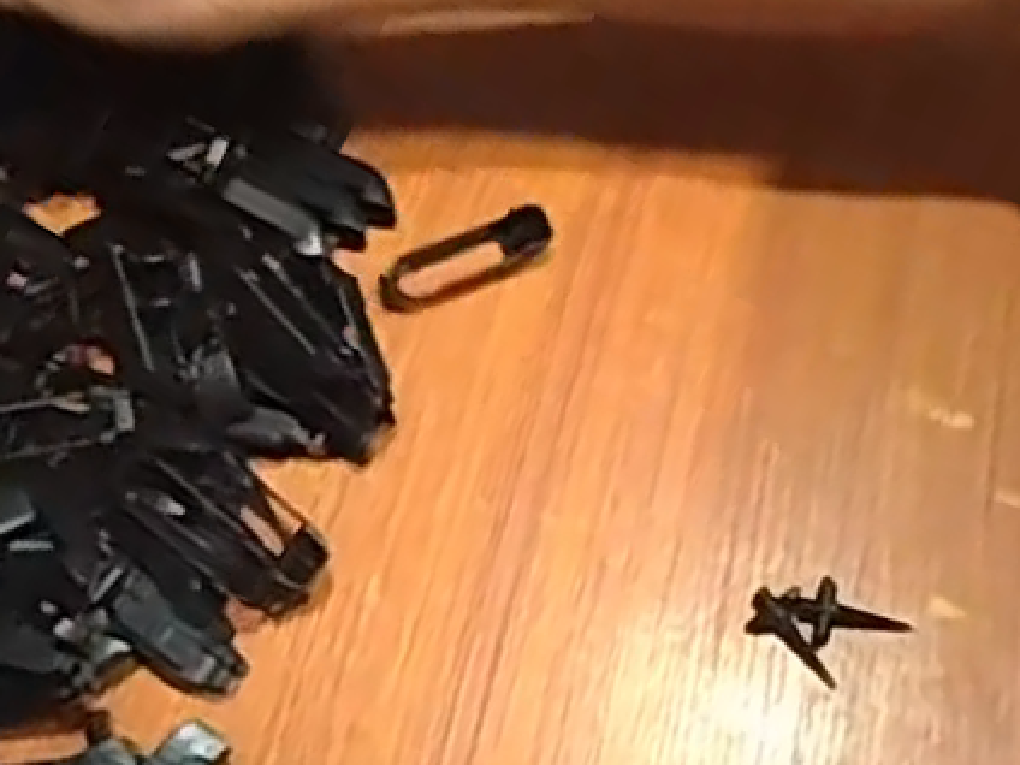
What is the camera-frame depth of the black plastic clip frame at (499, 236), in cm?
45.7
